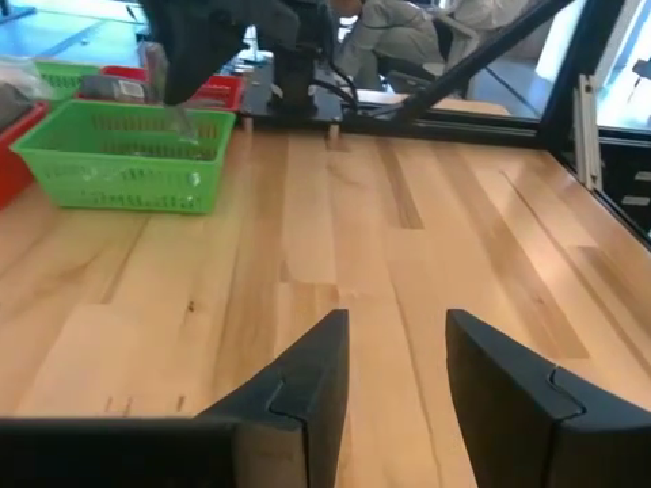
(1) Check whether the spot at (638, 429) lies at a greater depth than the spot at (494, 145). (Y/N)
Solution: N
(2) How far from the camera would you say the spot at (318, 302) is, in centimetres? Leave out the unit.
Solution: 32.1
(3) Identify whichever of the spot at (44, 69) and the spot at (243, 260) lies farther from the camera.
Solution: spot at (44, 69)
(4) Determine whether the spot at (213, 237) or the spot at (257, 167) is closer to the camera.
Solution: spot at (213, 237)
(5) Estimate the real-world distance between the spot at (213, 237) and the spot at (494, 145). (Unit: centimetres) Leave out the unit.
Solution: 41.6
